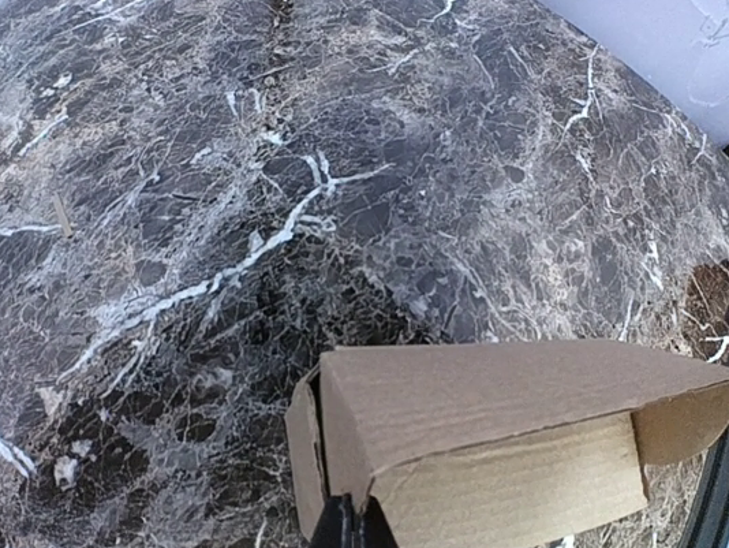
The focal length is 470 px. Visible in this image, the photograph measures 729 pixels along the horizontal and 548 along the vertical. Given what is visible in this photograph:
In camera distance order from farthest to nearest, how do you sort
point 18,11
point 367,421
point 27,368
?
point 18,11
point 27,368
point 367,421

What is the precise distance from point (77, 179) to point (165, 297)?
97 mm

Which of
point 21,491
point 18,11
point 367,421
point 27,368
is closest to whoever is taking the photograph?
point 367,421

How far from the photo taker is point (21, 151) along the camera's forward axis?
0.24 metres

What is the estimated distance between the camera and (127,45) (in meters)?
0.29

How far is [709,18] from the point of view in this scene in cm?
39.2

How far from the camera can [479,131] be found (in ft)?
1.08

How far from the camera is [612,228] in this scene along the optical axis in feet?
1.06

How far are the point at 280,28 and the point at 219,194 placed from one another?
0.17m

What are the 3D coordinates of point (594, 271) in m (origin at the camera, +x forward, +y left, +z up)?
(0.301, -0.161, 0.001)

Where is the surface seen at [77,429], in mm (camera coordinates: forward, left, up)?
(186, 137, -75)

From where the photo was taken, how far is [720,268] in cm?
34.6

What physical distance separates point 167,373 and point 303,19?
11.44 inches

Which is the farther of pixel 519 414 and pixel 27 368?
pixel 27 368

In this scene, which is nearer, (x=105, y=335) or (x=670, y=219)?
(x=105, y=335)

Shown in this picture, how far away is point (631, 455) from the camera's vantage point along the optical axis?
13.1 cm

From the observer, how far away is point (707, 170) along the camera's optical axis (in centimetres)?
40.8

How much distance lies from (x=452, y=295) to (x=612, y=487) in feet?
0.50

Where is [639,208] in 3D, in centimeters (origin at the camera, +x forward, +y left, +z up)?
(34.4, -23.1, 5.4)

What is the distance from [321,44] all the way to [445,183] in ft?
0.49

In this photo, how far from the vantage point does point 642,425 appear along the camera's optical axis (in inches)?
5.12

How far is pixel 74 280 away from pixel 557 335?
28.1 cm

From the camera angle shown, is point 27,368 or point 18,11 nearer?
point 27,368
